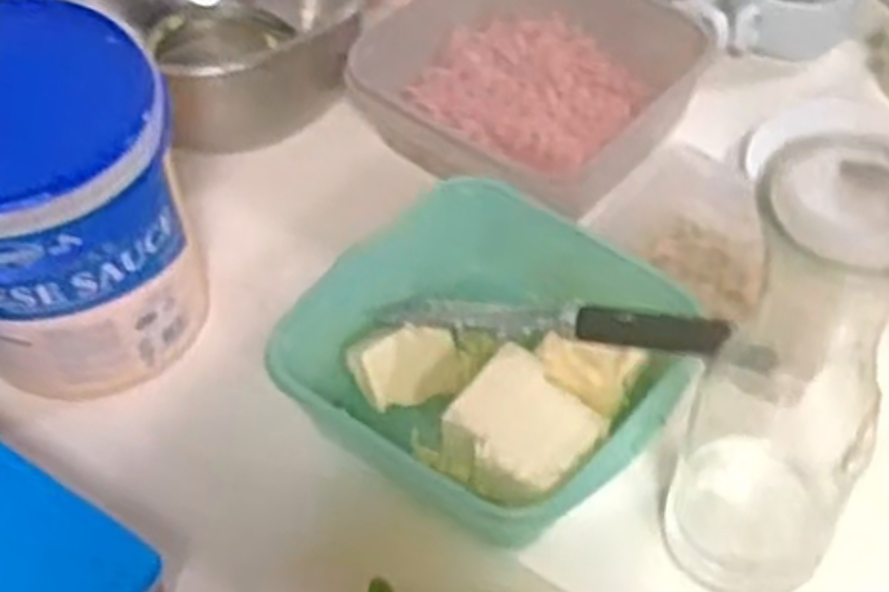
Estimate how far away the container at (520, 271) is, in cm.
72.5
